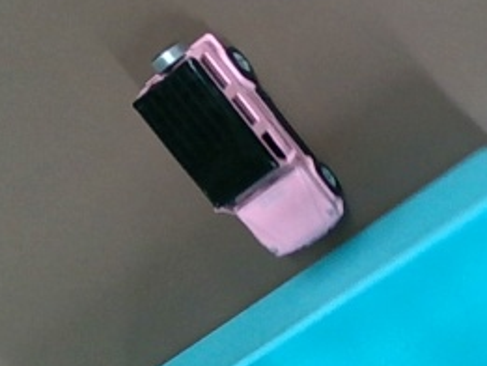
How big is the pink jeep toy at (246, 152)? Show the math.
Real span ~ 13.1 cm
Opposite edges: (164, 50), (316, 240)
Span in pixels = sqrt((316 - 164)**2 + (240 - 50)**2) = 243 px
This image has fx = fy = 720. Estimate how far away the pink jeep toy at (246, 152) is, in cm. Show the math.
Distance = focal length * real span / span in pixels = 720 * 13.1 / 243 = 38.8 cm
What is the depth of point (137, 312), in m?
0.44
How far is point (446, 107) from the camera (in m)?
0.39
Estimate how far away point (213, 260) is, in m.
0.43
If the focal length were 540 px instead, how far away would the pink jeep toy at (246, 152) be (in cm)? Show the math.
Distance = focal length * real span / span in pixels = 540 * 13.1 / 243 = 29.1 cm
